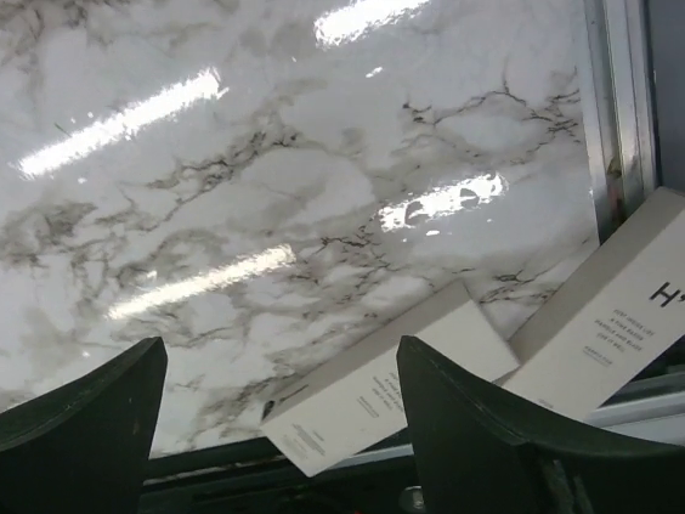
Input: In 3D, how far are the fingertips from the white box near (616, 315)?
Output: 217 mm
